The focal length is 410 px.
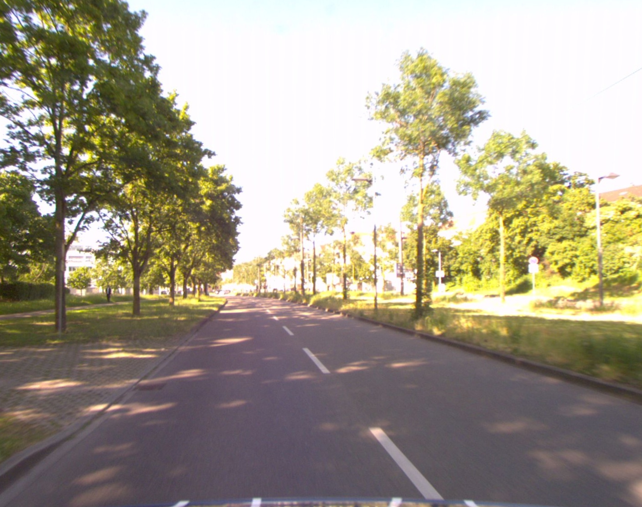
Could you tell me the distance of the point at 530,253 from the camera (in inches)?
1678

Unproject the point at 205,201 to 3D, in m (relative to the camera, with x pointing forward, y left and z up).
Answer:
(19.06, 5.58, 2.42)

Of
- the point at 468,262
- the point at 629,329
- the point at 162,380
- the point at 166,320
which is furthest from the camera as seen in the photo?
the point at 468,262

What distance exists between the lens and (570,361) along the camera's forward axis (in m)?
7.18

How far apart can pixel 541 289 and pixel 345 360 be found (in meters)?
37.2

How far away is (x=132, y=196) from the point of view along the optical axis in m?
19.2

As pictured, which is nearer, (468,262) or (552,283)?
(552,283)

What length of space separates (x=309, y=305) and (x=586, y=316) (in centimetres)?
1784

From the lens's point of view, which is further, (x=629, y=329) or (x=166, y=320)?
(x=166, y=320)

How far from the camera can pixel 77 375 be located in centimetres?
728

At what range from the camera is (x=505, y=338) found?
1091 centimetres

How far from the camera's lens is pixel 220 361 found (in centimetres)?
912

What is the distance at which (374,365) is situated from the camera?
8616 millimetres

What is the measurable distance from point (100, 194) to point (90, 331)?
194 inches

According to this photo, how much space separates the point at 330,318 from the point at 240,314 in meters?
7.13

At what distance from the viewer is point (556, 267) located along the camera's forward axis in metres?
39.5

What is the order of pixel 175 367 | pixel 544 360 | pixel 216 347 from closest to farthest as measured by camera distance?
pixel 544 360, pixel 175 367, pixel 216 347

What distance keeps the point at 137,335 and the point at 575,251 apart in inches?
1469

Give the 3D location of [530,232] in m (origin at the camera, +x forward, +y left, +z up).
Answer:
(42.77, -18.93, 1.71)

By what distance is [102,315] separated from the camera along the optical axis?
19.3m

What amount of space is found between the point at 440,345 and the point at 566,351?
330 cm

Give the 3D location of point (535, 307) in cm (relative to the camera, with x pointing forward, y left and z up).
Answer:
(2300, -1062, -287)

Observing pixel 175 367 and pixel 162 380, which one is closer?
pixel 162 380
